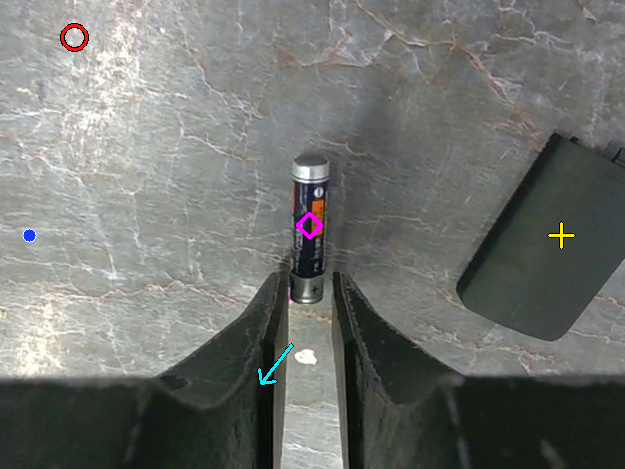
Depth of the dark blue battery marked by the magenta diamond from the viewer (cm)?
13.9
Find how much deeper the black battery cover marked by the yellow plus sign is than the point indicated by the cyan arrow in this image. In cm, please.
5.9
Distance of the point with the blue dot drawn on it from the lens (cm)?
14.9
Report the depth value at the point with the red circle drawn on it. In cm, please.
12.5
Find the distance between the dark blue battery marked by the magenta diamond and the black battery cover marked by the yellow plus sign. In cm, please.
7.2
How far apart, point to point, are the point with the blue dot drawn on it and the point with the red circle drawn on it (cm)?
6.0
